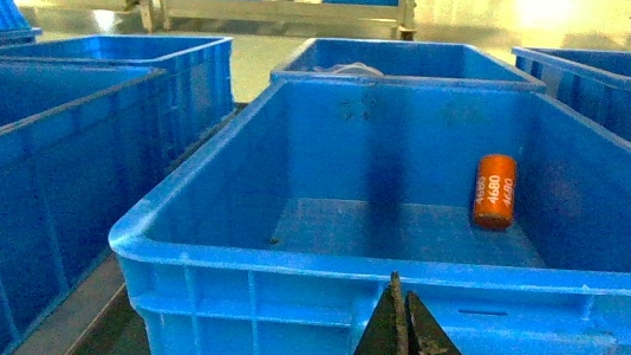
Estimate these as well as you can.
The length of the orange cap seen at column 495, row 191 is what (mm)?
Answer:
92 millimeters.
